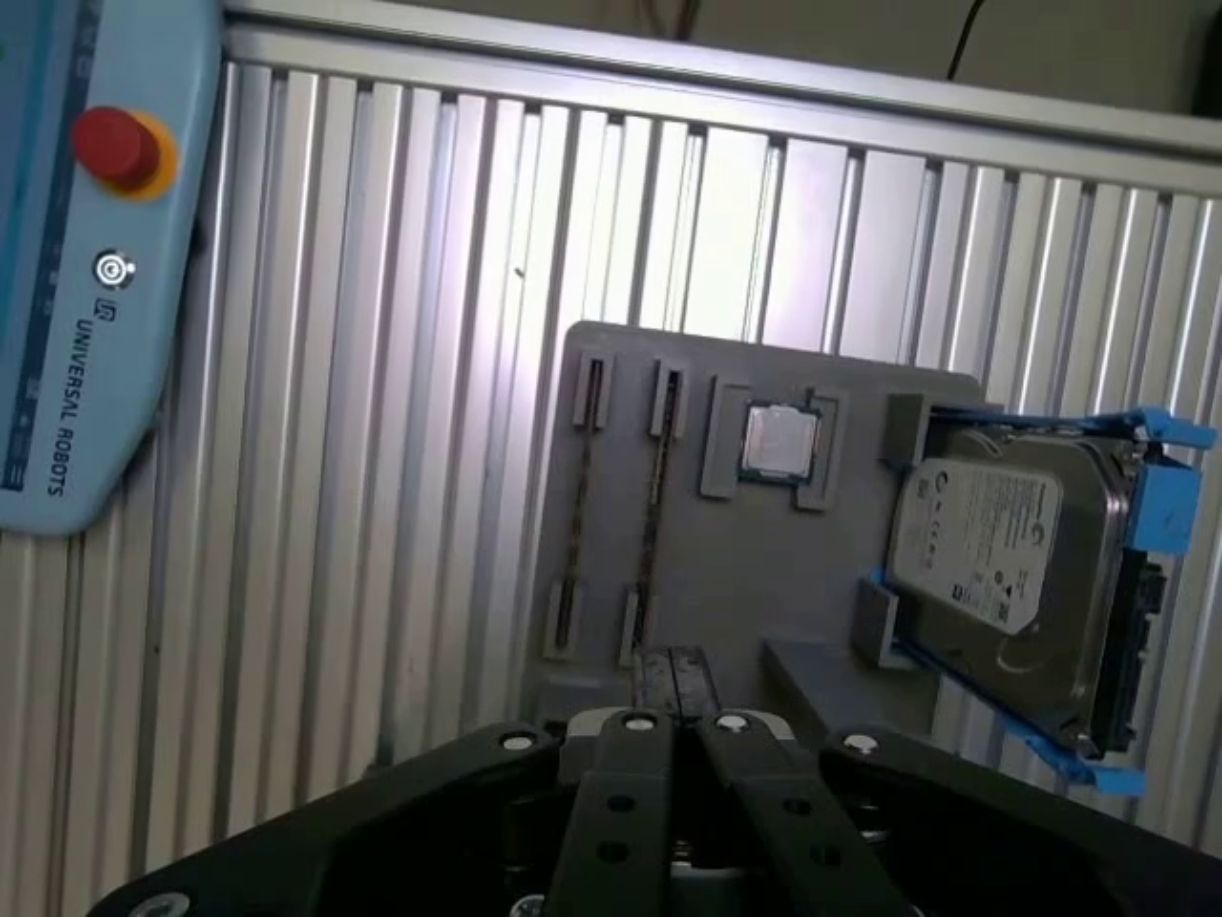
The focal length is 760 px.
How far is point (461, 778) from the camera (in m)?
0.100
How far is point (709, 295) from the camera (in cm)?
36.9
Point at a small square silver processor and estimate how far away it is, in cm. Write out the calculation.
Location: (778, 447)
Edges: (774, 478), (785, 406)
Span in the image = √((785 - 774)² + (478 - 406)²) = 73 px
Actual span ≈ 3.4 cm
Depth = focal length × actual span / span in the image = 760 × 3.4 / 73 = 35.4 cm
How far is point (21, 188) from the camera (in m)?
0.326
